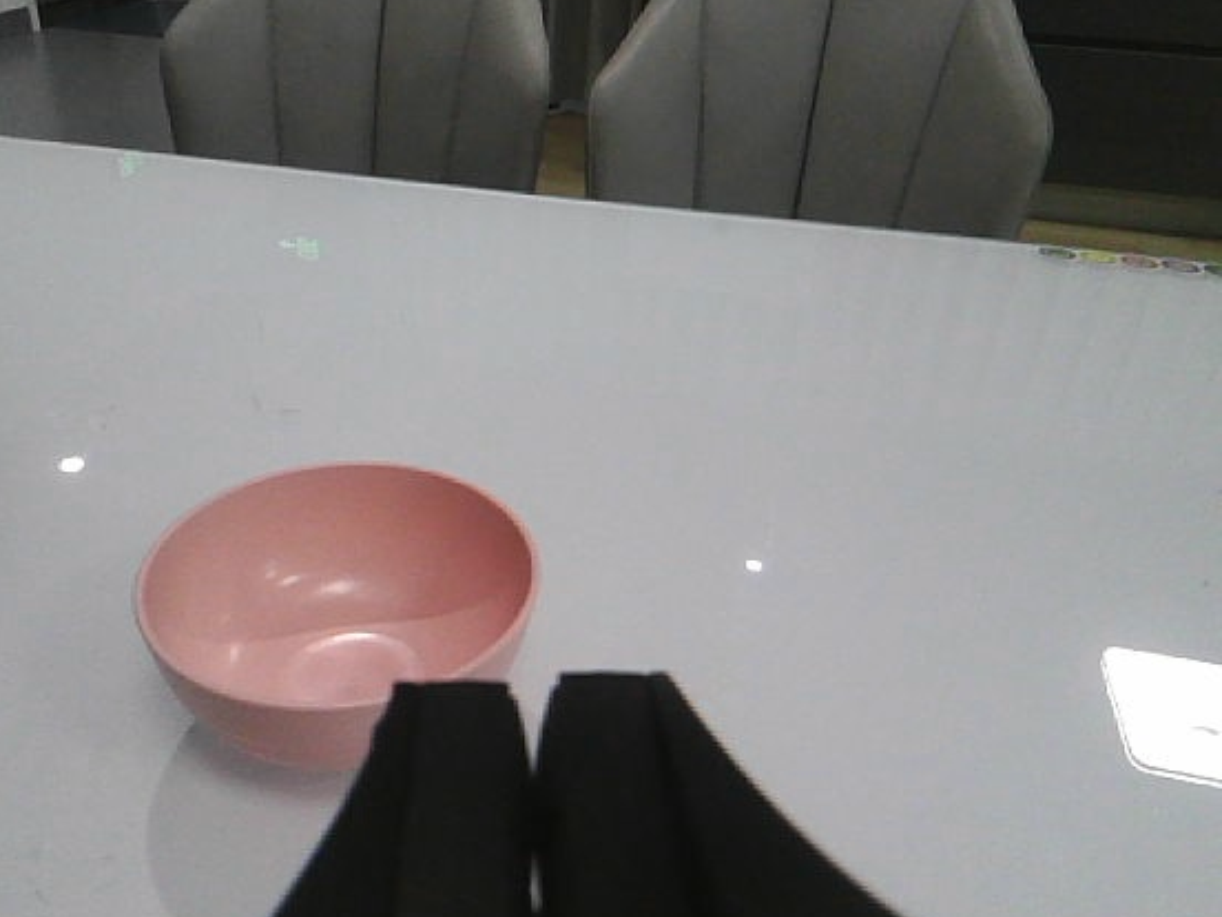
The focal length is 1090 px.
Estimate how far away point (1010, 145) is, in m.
1.083
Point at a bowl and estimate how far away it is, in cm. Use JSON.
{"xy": [324, 585], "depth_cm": 40.7}
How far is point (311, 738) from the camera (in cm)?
33.3
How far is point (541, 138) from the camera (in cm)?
123.4
